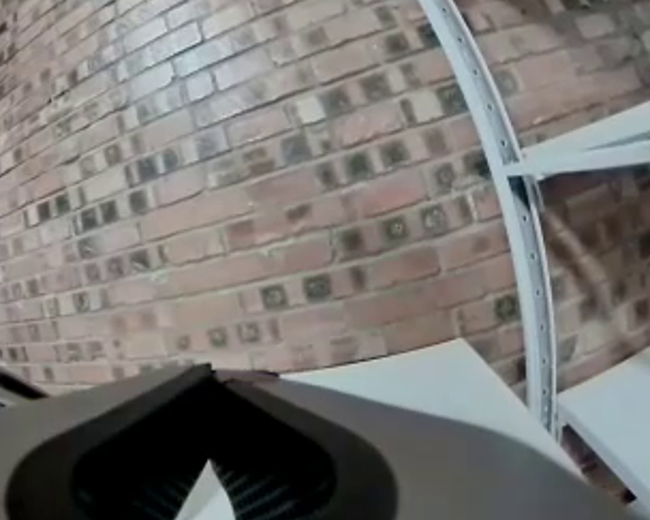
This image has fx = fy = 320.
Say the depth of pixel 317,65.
Roughly 0.530 m.
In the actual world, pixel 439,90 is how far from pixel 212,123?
Roughly 0.417 m.
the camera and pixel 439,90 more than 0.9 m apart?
No.
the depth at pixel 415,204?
Roughly 0.564 m.
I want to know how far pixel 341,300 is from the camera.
Roughly 0.587 m.
